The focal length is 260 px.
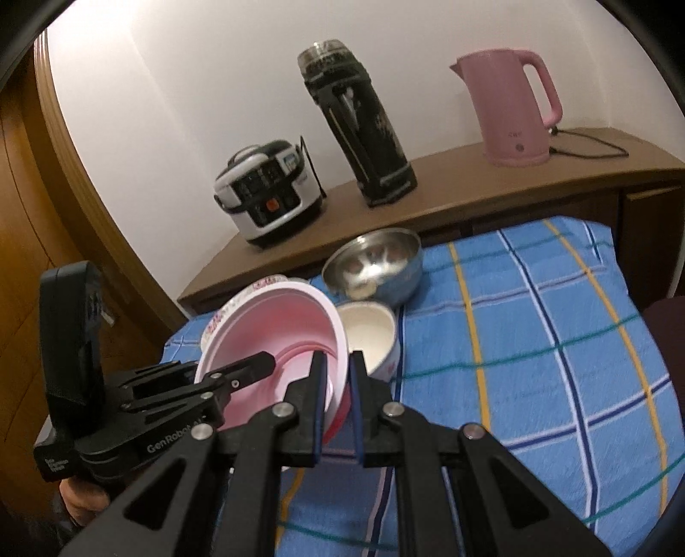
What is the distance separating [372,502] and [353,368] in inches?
5.23

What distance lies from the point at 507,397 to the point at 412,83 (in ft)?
2.41

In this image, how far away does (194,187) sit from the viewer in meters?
0.75

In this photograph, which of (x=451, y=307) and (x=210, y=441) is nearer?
(x=210, y=441)

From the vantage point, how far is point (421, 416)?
0.07 metres

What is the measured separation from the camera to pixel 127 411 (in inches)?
3.75

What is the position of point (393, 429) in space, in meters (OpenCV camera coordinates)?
(0.018, 0.042, 0.072)

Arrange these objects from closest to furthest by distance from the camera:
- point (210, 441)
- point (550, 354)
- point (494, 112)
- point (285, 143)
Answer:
1. point (210, 441)
2. point (550, 354)
3. point (494, 112)
4. point (285, 143)

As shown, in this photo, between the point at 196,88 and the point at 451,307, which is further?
the point at 196,88

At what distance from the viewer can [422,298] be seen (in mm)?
296

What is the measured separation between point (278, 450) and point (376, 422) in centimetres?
3.1

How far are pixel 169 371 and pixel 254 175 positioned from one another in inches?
16.64

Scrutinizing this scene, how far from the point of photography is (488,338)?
0.701 ft

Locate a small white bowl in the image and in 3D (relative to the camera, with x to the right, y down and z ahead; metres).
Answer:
(370,334), at (0.039, 0.043, 0.271)

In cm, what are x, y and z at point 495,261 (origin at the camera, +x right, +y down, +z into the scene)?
(20.1, -4.0, 28.0)

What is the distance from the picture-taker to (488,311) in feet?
0.78

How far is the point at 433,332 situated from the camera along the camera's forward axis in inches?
9.93

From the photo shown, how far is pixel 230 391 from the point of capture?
13.4 centimetres
